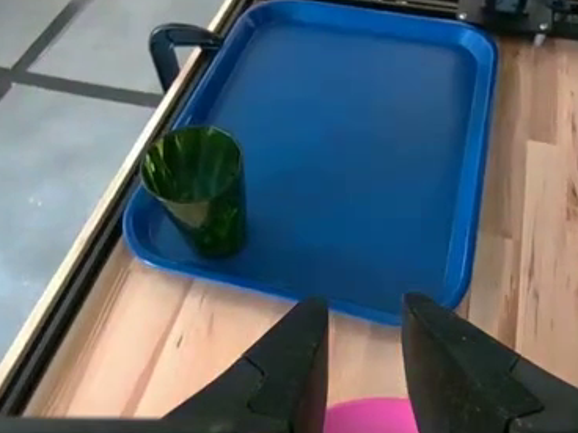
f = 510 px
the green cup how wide 8.1 cm
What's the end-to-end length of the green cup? 12.0 cm
